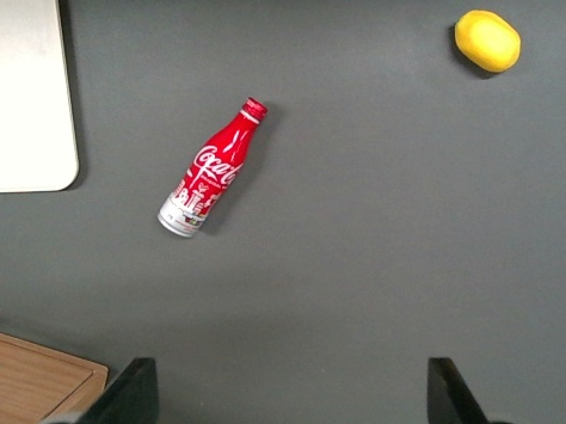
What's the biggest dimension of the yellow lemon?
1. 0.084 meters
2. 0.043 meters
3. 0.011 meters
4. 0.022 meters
1
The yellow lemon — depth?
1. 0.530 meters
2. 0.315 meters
1
